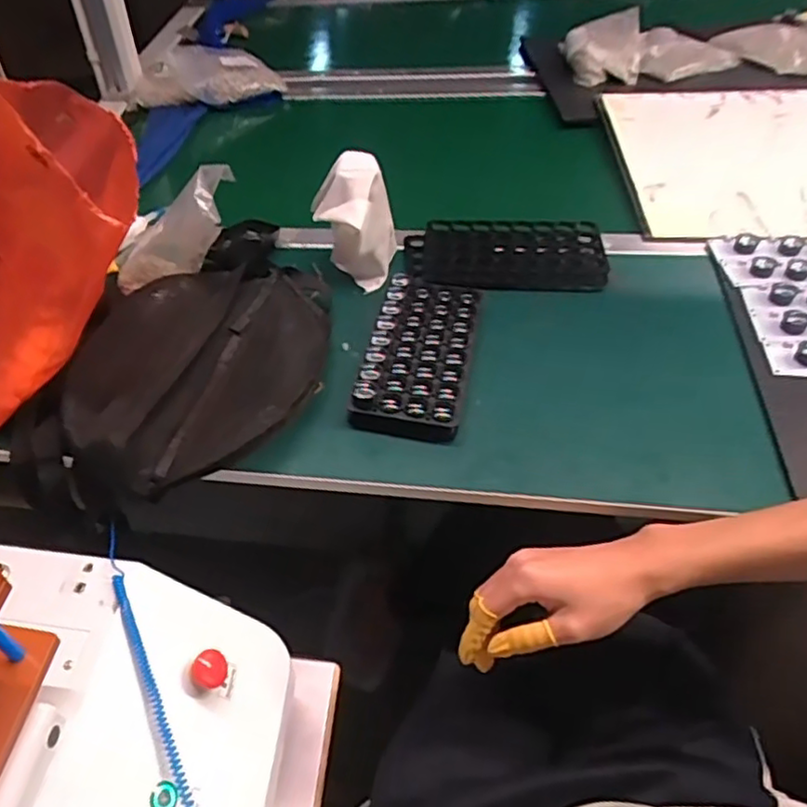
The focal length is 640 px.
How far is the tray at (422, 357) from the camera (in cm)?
63.3
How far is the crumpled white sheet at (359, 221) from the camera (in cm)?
70.9
